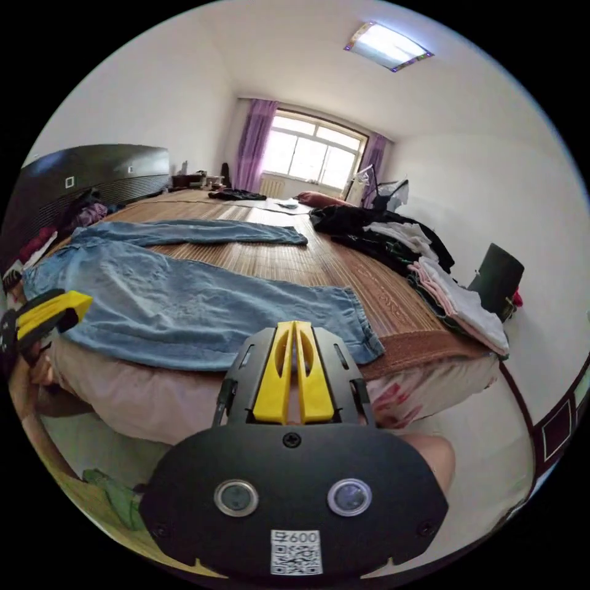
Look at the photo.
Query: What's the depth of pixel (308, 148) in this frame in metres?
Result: Relative to the camera, pixel (308, 148) sits at a depth of 3.36 m.
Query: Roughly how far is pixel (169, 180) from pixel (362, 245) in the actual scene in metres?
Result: The 3D distance between pixel (169, 180) and pixel (362, 245) comes to 2.68 m.
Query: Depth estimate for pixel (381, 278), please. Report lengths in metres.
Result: Seen from the camera, pixel (381, 278) lies at a depth of 0.46 m.
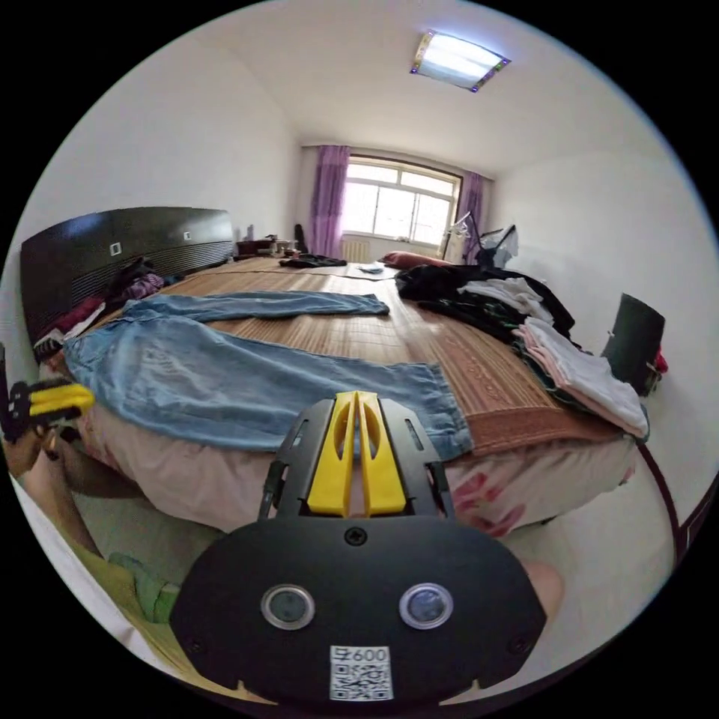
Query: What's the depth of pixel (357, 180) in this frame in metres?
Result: Relative to the camera, pixel (357, 180) sits at a depth of 2.89 m.
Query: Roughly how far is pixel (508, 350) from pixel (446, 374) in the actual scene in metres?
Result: The 3D distance between pixel (508, 350) and pixel (446, 374) comes to 0.25 m.
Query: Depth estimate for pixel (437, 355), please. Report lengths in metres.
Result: Seen from the camera, pixel (437, 355) lies at a depth of 0.40 m.
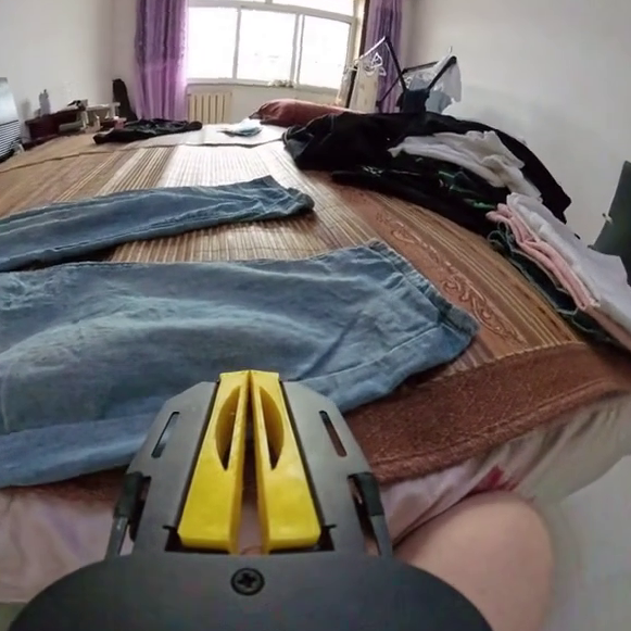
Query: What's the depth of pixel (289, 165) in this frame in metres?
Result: Relative to the camera, pixel (289, 165) sits at a depth of 0.76 m.
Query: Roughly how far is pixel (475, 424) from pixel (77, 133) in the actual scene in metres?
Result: The 3D distance between pixel (475, 424) and pixel (77, 133) comes to 2.57 m.
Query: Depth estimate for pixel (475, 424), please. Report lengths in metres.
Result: Seen from the camera, pixel (475, 424) lies at a depth of 0.21 m.
